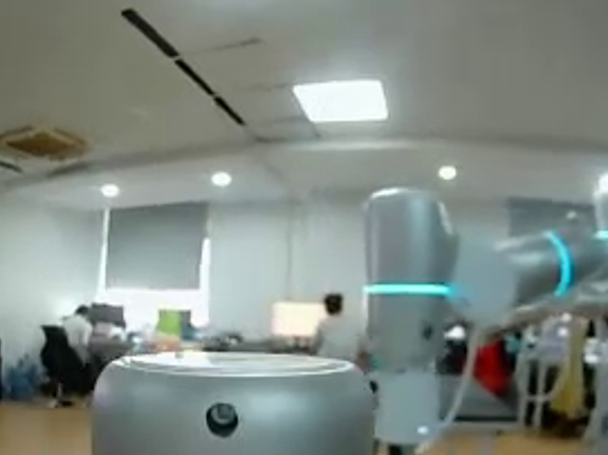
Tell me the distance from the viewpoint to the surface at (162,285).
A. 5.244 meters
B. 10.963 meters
A.

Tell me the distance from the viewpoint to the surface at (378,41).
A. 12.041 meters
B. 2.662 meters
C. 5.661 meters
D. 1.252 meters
B.

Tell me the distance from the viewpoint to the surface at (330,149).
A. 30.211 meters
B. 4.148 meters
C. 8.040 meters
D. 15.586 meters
B.

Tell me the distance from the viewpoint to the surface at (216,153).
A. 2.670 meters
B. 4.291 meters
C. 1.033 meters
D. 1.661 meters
B.

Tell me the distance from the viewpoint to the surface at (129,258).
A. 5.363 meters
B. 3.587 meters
A.

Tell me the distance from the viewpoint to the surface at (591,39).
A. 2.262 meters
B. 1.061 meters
A.

